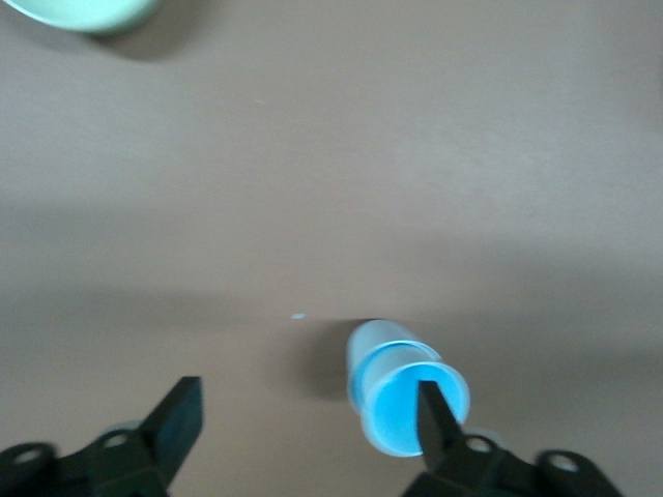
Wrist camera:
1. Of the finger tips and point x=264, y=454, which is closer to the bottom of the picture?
point x=264, y=454
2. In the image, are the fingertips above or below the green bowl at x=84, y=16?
below
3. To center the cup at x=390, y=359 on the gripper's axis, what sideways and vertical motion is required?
right: 51 millimetres, down: 28 millimetres
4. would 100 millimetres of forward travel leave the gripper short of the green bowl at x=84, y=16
yes
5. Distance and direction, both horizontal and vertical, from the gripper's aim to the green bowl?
left: 185 millimetres, up: 233 millimetres
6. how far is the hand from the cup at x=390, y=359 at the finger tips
~142 millimetres
